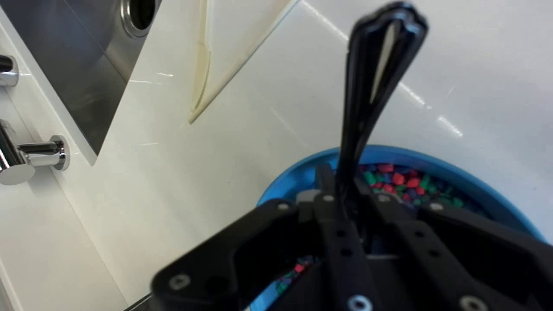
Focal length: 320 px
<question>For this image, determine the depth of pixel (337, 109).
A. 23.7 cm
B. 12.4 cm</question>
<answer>A. 23.7 cm</answer>
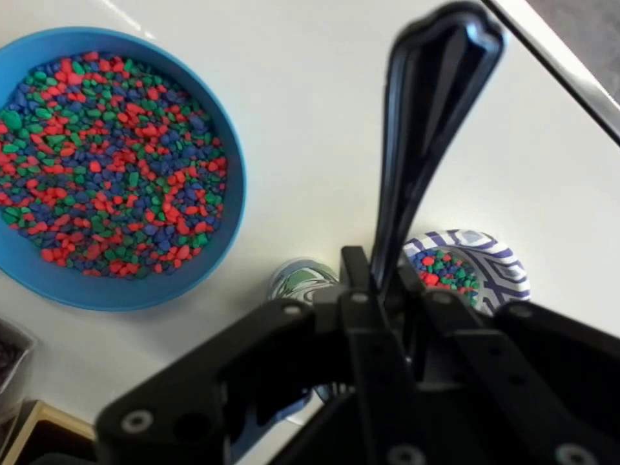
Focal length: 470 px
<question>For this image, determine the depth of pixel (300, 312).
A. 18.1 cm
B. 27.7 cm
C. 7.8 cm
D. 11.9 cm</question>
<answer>D. 11.9 cm</answer>
